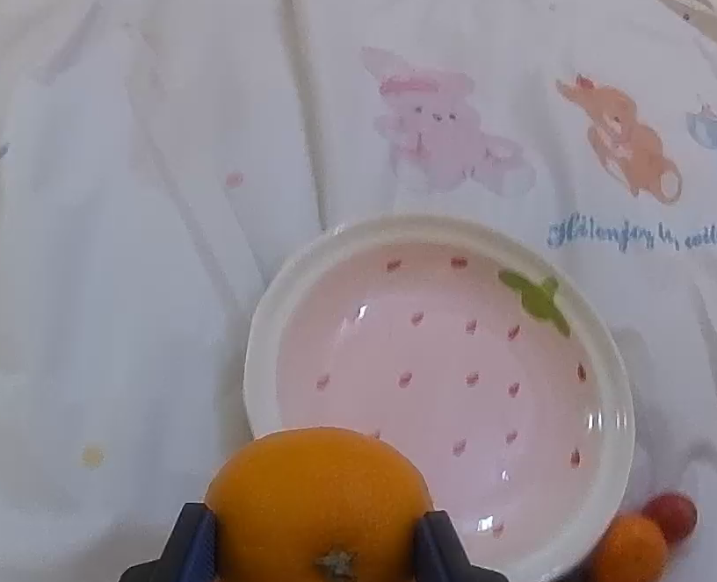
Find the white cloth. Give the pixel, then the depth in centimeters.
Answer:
[99,243], 25.5 centimeters

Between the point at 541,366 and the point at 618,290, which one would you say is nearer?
the point at 541,366

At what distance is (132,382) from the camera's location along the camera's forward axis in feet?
0.724

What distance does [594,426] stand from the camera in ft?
0.854

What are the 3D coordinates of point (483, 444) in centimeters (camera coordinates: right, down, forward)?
(6.3, 7.5, 25.7)

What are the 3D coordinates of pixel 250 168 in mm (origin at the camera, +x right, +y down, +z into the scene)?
(-62, -73, 309)

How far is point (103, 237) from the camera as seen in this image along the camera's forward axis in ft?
0.846

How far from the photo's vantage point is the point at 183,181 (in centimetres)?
29.3

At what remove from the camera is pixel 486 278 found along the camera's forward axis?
0.298m

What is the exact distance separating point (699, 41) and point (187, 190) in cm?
71.2

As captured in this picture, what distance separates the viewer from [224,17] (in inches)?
15.20

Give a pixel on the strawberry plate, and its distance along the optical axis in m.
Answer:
(600, 454), 0.248 m

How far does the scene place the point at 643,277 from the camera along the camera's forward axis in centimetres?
32.7

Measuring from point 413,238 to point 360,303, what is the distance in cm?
4.7

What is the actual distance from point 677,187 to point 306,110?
0.300 meters

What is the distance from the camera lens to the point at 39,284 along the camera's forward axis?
8.89 inches

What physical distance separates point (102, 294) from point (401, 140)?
214 mm

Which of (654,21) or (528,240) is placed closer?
(528,240)
